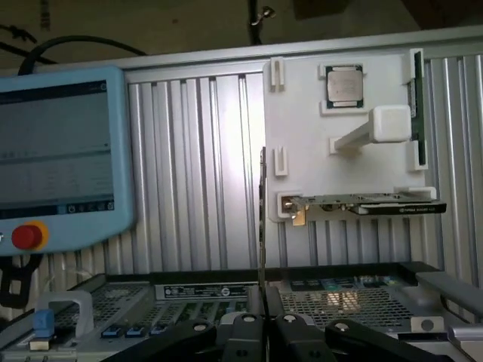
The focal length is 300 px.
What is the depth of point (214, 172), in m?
0.397
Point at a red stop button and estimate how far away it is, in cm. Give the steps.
Pixel: (27, 235)
Edge pixels: (26, 225), (26, 250)
Span in pixels = 250 - 225 = 25 px
Actual span ≈ 2.9 cm
Depth = focal length × actual span / span in pixels = 300 × 2.9 / 25 = 34.8 cm
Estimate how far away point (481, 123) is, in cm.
37.5
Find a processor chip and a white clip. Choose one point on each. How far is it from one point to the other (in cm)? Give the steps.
Processor chip: at (344, 79), depth ≈ 36.4 cm
White clip: at (277, 67), depth ≈ 36.6 cm
Difference in the image plane ≈ 8.4 cm
Depth difference = 36.6 - 36.4 = 0.2 cm
Total distance = √(difference in the image plane² + depth difference²) = √(8.4² + 0.2²) = 8.4 cm
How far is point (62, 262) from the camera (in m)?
0.407
